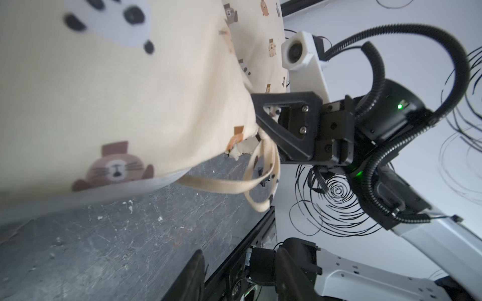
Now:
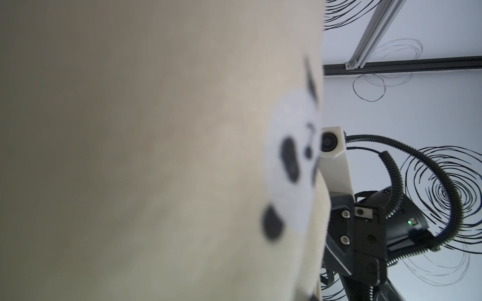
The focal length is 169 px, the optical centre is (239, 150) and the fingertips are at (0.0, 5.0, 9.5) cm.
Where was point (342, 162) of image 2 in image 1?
[313, 68]
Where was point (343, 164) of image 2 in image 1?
[314, 69]
